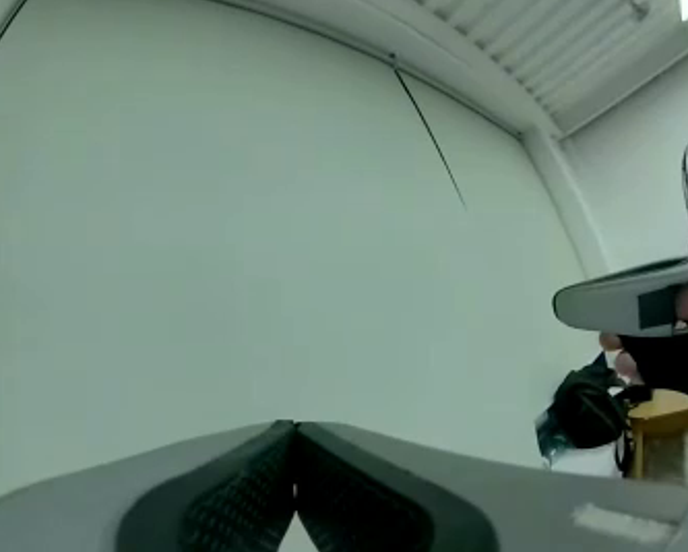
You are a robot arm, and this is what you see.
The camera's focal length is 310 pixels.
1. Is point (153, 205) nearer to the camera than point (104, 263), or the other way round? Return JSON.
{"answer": "point (104, 263)"}
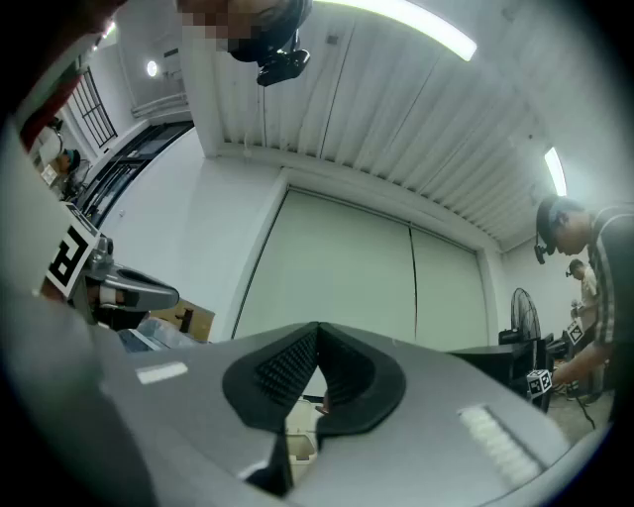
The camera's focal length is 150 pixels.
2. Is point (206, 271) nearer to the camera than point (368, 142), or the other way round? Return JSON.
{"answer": "point (206, 271)"}
